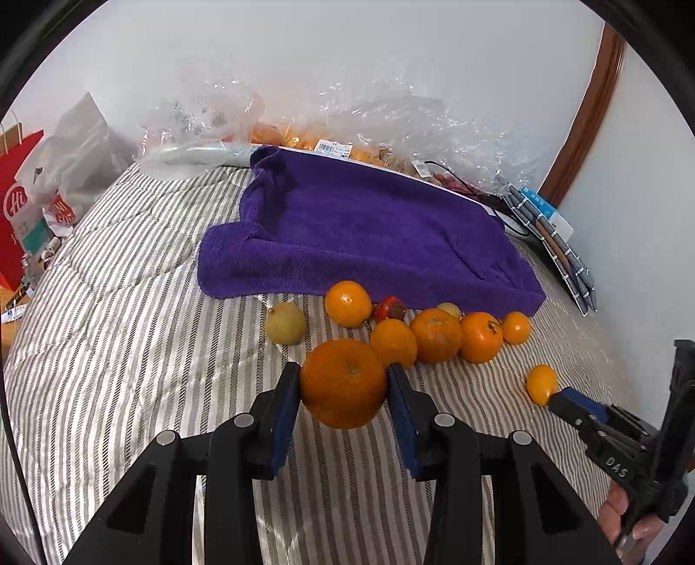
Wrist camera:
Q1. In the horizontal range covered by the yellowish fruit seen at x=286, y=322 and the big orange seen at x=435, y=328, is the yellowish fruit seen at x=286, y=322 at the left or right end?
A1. Left.

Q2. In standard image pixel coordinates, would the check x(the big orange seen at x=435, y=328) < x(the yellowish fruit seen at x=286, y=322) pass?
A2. No.

